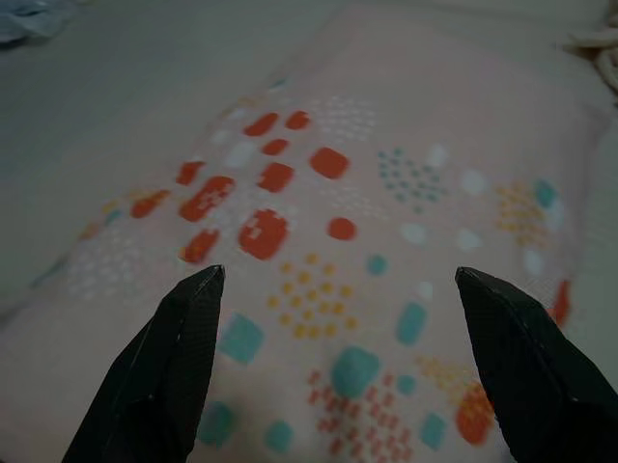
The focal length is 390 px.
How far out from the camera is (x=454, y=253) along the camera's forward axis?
0.938ft

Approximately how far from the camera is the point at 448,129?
0.356 m

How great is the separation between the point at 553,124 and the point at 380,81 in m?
0.182

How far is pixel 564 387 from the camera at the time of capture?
0.218ft

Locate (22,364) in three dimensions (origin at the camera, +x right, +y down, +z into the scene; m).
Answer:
(-0.188, 0.088, 0.255)

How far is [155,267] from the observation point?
27.6 centimetres

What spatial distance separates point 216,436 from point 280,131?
9.33 inches

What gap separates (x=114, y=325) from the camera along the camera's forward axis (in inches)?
10.20

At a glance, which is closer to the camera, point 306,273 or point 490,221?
point 306,273

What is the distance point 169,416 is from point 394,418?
205 mm

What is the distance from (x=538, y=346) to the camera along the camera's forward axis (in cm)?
7.4

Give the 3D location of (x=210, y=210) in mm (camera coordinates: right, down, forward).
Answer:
(-75, -13, 294)

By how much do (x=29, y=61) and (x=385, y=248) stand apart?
33.85 inches

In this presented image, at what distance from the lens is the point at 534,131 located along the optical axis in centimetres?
38.0

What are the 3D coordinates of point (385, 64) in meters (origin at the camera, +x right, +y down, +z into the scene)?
(0.080, -0.175, 0.417)

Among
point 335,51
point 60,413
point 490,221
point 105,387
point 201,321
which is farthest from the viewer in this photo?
point 335,51

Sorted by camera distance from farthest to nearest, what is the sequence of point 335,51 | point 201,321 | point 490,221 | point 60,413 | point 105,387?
1. point 335,51
2. point 490,221
3. point 60,413
4. point 201,321
5. point 105,387

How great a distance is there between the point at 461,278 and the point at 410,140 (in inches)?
9.85

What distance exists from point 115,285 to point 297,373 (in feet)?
0.468

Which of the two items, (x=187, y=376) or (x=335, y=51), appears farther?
(x=335, y=51)

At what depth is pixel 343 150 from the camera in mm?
322

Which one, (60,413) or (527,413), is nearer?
(527,413)

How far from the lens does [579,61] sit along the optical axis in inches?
30.96
